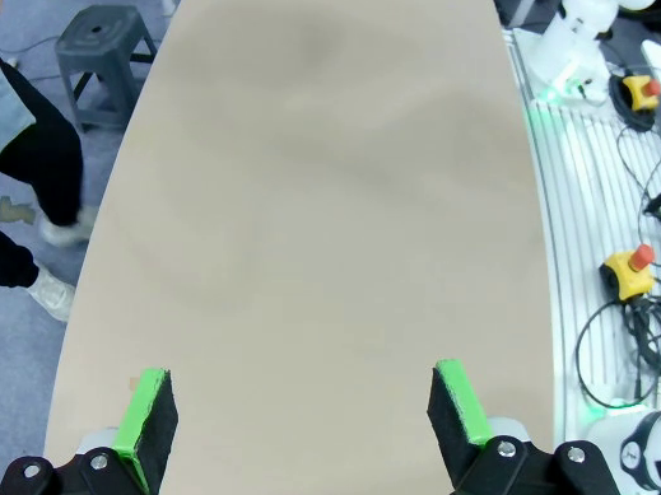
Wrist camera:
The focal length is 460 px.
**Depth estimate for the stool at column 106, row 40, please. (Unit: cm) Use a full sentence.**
Looking through the camera, the stool at column 106, row 40 is about 127.8 centimetres away.

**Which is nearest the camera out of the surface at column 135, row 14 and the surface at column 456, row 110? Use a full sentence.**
Of the surface at column 135, row 14 and the surface at column 456, row 110, the shallower in depth is the surface at column 456, row 110.

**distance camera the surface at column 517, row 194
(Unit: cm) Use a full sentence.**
The distance from the camera to the surface at column 517, row 194 is 62.7 centimetres.

